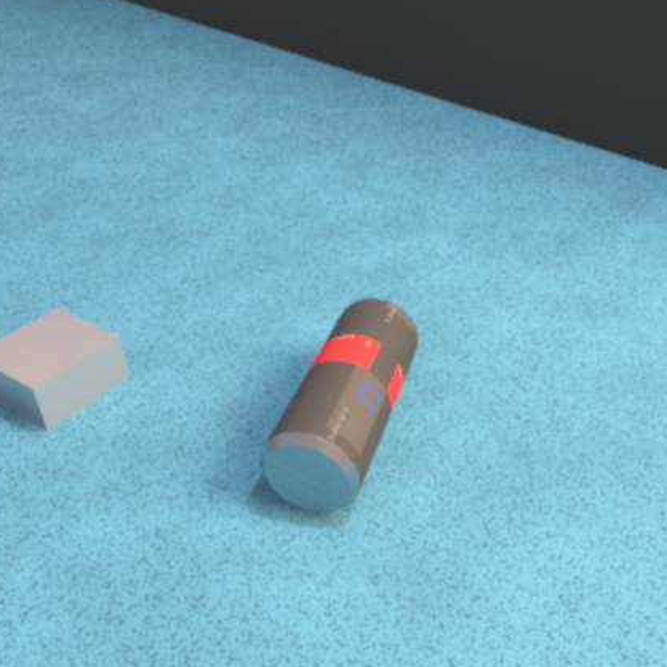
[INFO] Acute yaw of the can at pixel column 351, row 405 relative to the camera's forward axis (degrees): 20°
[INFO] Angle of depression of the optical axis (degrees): 35°
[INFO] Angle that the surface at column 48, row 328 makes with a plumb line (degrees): 90°
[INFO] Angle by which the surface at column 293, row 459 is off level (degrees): 90°
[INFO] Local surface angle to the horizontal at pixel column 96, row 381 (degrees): 90°
